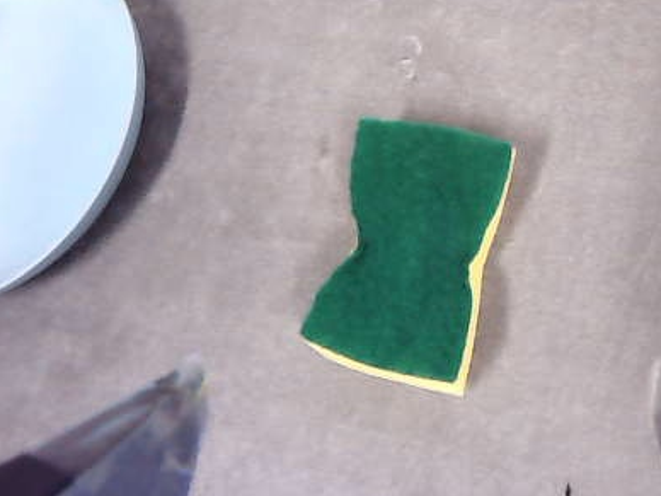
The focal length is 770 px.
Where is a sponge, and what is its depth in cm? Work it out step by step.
Position in the image: (394, 314)
Opposite edges: (379, 375), (434, 125)
Size in the image = √((434 − 379)² + (375 − 125)²) = 256 px
True size ≈ 10.2 cm
Distance = focal length × true size ÷ size in the image = 770 × 10.2 ÷ 256 = 30.7 cm
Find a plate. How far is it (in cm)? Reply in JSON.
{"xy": [7, 41], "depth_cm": 41.3}
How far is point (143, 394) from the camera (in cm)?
9.9
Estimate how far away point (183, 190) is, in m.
0.371
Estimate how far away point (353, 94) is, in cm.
36.2
